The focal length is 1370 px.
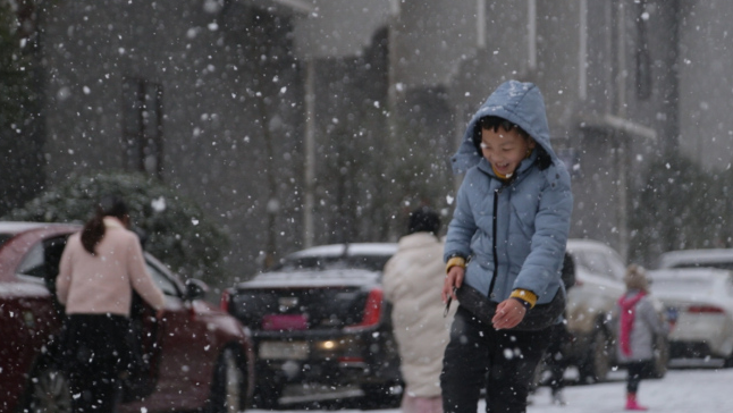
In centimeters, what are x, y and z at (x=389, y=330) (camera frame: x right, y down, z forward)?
(18, 96, 1055)

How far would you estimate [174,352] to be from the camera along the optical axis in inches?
334

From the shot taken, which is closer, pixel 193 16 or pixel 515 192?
pixel 515 192

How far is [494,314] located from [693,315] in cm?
1272

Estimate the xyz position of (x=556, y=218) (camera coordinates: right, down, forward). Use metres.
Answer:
(0.63, 0.04, 4.51)

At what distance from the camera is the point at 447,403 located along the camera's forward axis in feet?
15.5

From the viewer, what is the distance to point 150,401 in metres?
8.26

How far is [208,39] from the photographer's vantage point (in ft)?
66.3

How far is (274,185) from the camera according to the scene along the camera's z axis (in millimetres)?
21483

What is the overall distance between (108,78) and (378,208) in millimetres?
4986

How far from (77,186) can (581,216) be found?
23.7 m

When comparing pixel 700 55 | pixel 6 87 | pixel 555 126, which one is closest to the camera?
pixel 6 87

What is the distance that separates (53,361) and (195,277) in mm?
6833

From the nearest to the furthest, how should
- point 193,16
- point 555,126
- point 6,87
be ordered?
point 6,87 < point 193,16 < point 555,126

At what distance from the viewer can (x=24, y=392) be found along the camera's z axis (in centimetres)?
726

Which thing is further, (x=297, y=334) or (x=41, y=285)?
(x=297, y=334)

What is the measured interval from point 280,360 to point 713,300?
7870 mm

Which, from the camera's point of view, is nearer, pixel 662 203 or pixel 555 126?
pixel 555 126

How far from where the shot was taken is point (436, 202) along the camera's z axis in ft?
68.4

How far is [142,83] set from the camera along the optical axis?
60.8 ft

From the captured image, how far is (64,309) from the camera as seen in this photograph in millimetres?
7500

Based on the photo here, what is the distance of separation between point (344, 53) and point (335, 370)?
12.9 meters

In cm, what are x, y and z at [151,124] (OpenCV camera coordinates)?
(-296, -113, 1884)
